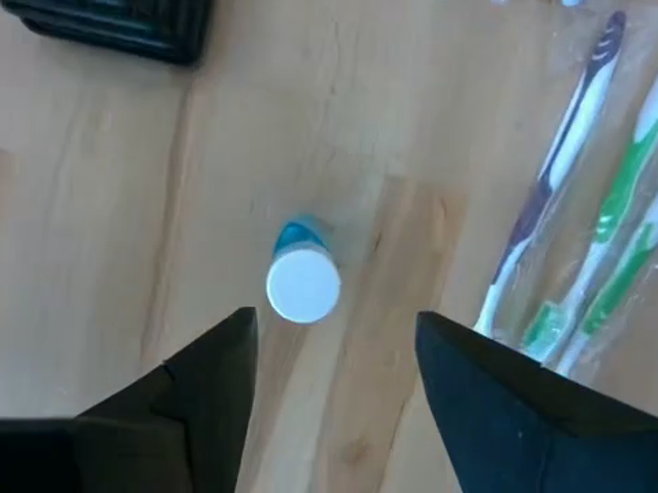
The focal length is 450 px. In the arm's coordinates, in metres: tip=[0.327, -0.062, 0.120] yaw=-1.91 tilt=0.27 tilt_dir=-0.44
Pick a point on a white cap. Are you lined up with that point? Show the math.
White cap: at (303, 282)
Where the gripper would land: (328, 308)
Error right in the image ~ -0.008 m
Error up in the image ~ 0.008 m
Image right, in the arm's axes = (cos(yaw), sin(yaw)) = (cos(-1.91), sin(-1.91)) = (-0.333, -0.943)
Image up, in the arm's axes = (-sin(yaw), cos(yaw)) = (0.943, -0.333)
Move = error right * image right + error up * image up = -0.008 * (-0.333, -0.943) + 0.008 * (0.943, -0.333) = (0.010, 0.005) m
Target = tip + move = (0.327, -0.062) + (0.010, 0.005) = (0.337, -0.057) m
Length of the move = sqrt(0.010**2 + 0.005**2) = 0.011 m
Lined up (within 0.02 m)? 0.011 < 0.02, so yes
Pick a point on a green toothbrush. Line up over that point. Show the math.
Green toothbrush: at (550, 329)
Where the gripper would land: (328, 308)
Error right in the image ~ 0.122 m
Error up in the image ~ -0.030 m
Image right, in the arm's axes = (cos(yaw), sin(yaw)) = (cos(-1.91), sin(-1.91)) = (-0.333, -0.943)
Image up, in the arm's axes = (-sin(yaw), cos(yaw)) = (0.943, -0.333)
Move = error right * image right + error up * image up = 0.122 * (-0.333, -0.943) + (-0.030) * (0.943, -0.333) = (-0.069, -0.105) m
Target = tip + move = (0.327, -0.062) + (-0.069, -0.105) = (0.258, -0.167) m
Length of the move = sqrt((-0.069)**2 + (-0.105)**2) = 0.126 m
Lined up to begin with (within 0.02 m)? 0.126 >= 0.02, so no
